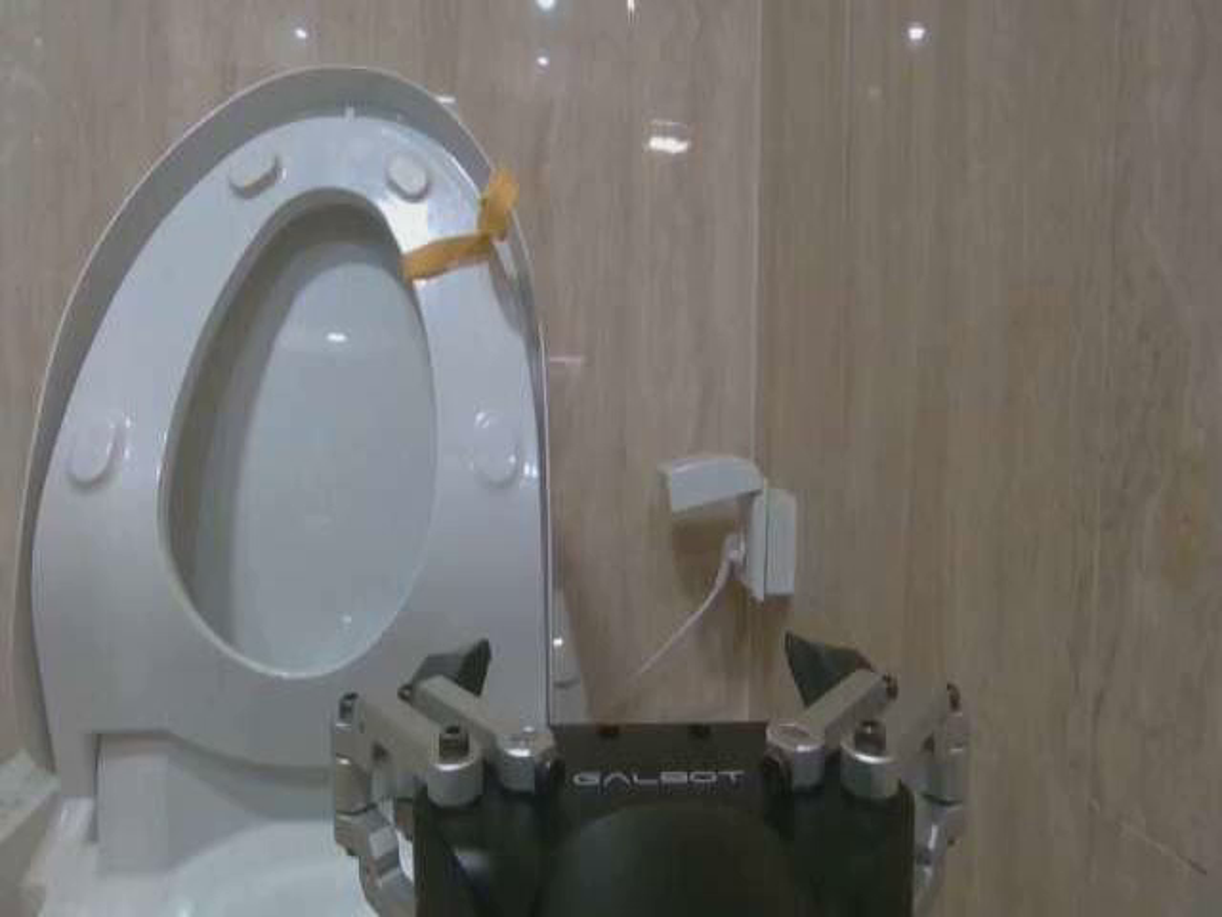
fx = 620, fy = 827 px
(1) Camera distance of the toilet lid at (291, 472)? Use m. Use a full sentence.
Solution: The toilet lid at (291, 472) lies at roughly 0.526 meters from the camera.
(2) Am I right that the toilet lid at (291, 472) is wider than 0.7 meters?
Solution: no
